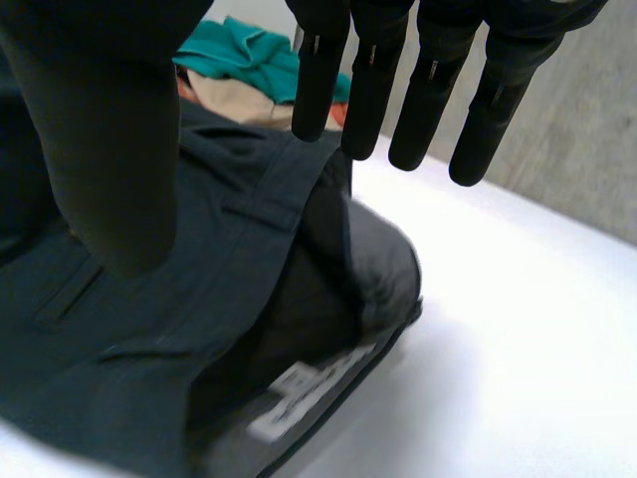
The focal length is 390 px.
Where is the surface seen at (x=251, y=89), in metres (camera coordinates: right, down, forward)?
(-0.095, -0.220, 0.586)

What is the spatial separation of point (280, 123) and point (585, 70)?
445mm

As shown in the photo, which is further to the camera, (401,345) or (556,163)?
(556,163)

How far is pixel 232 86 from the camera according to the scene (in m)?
0.572

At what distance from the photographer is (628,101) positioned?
534 millimetres

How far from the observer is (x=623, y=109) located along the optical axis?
53.9 cm

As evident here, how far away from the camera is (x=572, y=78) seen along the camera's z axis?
22.44 inches

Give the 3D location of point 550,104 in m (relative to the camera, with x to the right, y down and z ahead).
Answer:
(0.362, -0.202, 0.596)

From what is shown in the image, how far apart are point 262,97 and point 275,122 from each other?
0.279ft

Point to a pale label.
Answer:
(298, 393)

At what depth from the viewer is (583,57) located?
55.5 cm

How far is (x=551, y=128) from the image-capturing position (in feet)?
1.979

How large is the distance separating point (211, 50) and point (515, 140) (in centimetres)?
50.3

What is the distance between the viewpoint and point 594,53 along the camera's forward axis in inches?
21.50

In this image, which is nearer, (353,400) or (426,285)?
(353,400)

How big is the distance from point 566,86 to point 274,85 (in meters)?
0.437

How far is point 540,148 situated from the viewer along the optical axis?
24.35 inches

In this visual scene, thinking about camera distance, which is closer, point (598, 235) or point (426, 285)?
point (426, 285)
